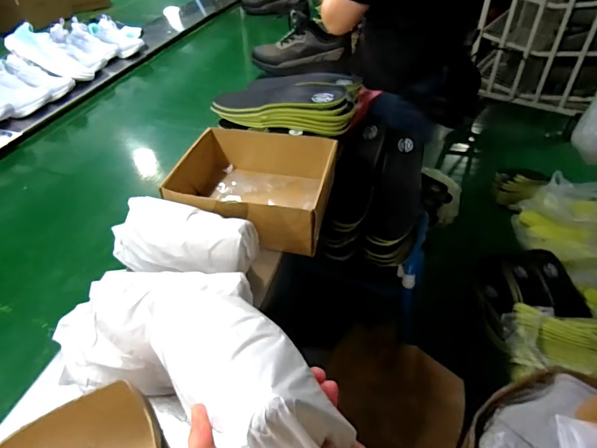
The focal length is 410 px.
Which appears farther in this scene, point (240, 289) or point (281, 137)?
point (281, 137)

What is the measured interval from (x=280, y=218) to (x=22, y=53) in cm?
99.8

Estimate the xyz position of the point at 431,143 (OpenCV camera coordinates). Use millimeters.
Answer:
(665, -430, 2138)

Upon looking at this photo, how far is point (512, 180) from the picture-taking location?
177.9 cm

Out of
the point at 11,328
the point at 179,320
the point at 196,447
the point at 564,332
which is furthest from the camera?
the point at 564,332

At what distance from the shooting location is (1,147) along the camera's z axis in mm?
932

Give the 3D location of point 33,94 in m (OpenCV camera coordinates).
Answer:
(-0.744, -0.362, 1.031)

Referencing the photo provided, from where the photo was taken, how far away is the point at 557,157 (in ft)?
5.63

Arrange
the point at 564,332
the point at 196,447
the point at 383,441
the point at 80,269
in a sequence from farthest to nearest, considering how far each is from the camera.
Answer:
1. the point at 564,332
2. the point at 383,441
3. the point at 80,269
4. the point at 196,447

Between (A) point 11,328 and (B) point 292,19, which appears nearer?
(A) point 11,328

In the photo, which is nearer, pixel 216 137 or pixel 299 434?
pixel 299 434

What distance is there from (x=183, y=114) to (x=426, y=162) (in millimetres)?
1318

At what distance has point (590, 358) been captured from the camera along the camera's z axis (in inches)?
41.61

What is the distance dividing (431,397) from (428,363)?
0.249 feet

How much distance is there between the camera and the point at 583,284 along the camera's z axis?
51.97 inches

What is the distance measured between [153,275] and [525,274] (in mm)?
1216

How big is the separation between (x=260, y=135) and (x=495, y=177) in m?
1.37

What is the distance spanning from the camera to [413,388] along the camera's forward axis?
1.11m

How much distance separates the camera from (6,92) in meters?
0.98

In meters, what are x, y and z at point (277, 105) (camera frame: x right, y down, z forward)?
(-0.044, -0.232, 0.767)

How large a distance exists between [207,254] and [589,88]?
208.5 centimetres

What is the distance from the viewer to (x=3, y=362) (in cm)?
55.9

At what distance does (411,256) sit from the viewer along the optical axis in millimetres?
1005
